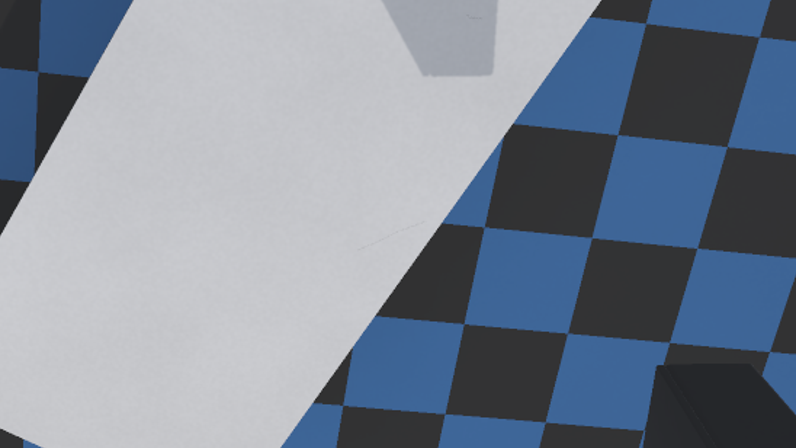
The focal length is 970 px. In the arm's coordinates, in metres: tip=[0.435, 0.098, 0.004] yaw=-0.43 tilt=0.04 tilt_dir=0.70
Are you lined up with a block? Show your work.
Block: at (286, 118)
Spot straight below the gripper: (267, 211)
Error right in the image ≈ 0.003 m
Error up in the image ≈ 0.015 m
Image right, in the arm's axes = (cos(yaw), sin(yaw)) = (cos(-0.43), sin(-0.43)) = (0.909, -0.417)
Image up, in the arm's axes = (-sin(yaw), cos(yaw)) = (0.417, 0.909)
Move = error right · image right + error up · image up = 0.003 · (0.909, -0.417) + 0.015 · (0.417, 0.909) = (0.009, 0.012) m
New position = tip + move = (0.435, 0.098) + (0.009, 0.012) = (0.444, 0.110) m
Length of the move = √(0.009² + 0.012²) = 0.015 m
Lined up (within 0.02 m)? 0.015 < 0.02, so yes
